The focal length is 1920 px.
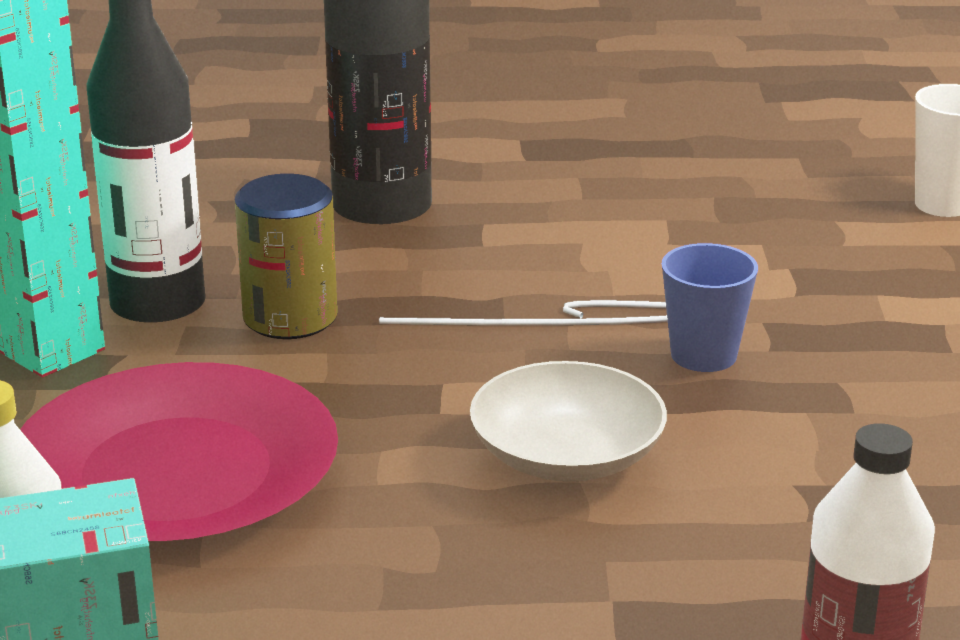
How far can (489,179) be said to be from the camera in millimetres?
1730

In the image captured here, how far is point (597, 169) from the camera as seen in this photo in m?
1.75

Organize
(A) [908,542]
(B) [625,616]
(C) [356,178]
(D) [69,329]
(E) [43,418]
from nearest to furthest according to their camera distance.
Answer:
(A) [908,542]
(B) [625,616]
(E) [43,418]
(D) [69,329]
(C) [356,178]

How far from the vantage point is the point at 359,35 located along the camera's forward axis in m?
1.57

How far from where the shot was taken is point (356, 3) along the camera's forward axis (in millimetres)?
1555

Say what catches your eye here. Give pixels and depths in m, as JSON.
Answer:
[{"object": "cup", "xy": [704, 309], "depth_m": 1.399}, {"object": "bowl", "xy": [568, 419], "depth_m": 1.368}]

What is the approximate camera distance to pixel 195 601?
1.19 meters

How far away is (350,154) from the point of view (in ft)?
5.33

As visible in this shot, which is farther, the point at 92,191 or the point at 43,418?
the point at 92,191

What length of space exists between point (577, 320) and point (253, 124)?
1.608 feet

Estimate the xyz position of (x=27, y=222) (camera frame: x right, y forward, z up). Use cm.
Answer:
(-32.2, 136.5, 6.9)

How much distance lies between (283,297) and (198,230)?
99 millimetres

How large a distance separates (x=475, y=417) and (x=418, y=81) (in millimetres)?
396

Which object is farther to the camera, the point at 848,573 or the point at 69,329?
the point at 69,329

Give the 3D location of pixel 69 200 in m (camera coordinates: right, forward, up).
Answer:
(-0.297, 1.387, 0.086)

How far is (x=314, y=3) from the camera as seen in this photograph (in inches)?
83.95

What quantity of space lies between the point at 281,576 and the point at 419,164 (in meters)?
0.53

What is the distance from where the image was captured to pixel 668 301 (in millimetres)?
1421
